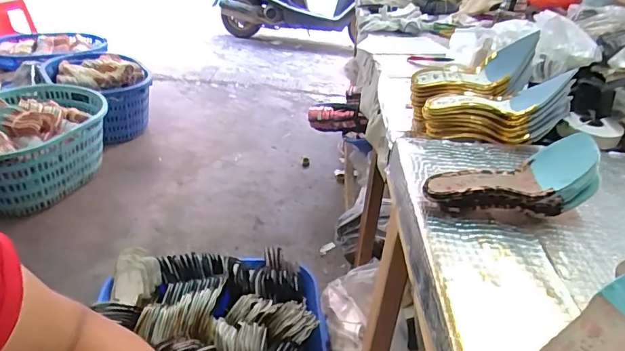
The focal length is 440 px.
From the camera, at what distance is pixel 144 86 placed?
2041 mm

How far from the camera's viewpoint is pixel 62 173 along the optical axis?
163.5 cm

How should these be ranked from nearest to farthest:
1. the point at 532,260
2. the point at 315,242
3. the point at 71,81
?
the point at 532,260, the point at 315,242, the point at 71,81

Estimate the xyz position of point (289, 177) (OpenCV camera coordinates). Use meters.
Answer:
(-0.108, 0.008, 2.018)

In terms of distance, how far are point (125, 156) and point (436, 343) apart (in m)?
1.860

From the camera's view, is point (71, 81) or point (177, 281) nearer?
point (177, 281)

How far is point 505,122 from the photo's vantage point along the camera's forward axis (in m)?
0.761

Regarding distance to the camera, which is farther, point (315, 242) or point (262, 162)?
point (262, 162)

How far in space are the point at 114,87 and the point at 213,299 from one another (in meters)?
1.294

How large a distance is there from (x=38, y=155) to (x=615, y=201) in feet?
5.513

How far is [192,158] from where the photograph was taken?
2.117 meters

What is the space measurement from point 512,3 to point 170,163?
1528 millimetres

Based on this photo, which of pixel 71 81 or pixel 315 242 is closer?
pixel 315 242

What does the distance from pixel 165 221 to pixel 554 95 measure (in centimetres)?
139.5

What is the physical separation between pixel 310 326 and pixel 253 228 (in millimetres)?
681

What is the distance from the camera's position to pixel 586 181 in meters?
0.563

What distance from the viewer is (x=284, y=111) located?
2549 millimetres

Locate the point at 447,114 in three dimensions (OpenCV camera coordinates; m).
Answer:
(0.242, -0.110, 0.783)

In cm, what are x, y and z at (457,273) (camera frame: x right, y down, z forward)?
(16.2, 11.0, 49.2)

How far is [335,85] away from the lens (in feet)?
9.113

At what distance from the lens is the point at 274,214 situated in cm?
174.4

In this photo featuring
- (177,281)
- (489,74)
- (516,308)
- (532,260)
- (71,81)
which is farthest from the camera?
(71,81)

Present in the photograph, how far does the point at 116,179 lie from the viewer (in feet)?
6.241
